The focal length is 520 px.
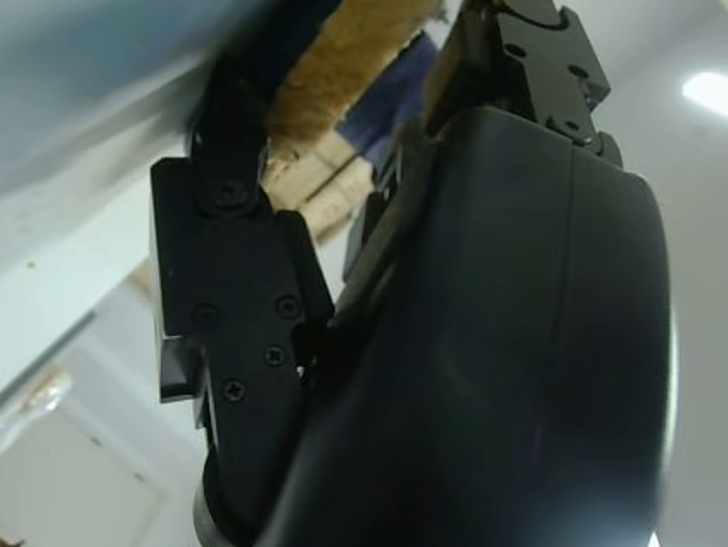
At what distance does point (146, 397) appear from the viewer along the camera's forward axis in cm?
403.9

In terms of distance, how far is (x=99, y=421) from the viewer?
13.537 ft

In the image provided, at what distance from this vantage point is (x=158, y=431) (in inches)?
162.19

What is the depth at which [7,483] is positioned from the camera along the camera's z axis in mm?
3328

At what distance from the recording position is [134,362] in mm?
3965

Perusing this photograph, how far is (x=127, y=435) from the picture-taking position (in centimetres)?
415.6

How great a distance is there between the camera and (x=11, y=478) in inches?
133.02
